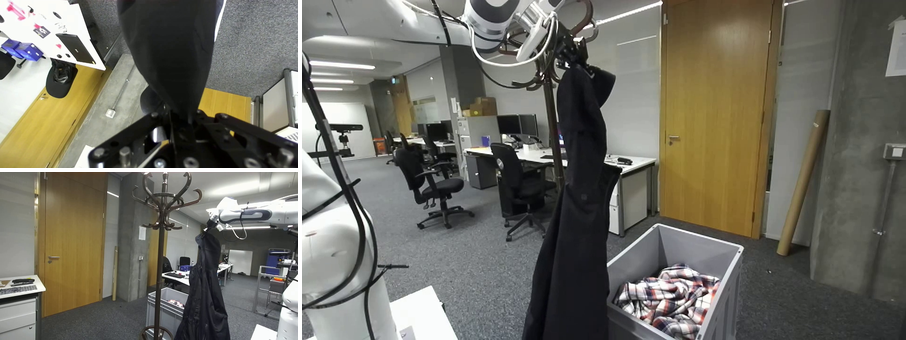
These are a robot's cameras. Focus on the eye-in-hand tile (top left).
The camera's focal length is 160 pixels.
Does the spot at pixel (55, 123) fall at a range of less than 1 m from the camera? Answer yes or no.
no
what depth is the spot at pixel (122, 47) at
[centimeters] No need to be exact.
around 246 cm
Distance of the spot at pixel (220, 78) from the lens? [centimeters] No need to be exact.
around 224 cm
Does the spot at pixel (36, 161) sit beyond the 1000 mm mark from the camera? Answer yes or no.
yes
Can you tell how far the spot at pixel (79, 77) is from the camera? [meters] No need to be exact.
around 3.01 m
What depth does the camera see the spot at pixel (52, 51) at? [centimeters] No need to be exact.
around 173 cm
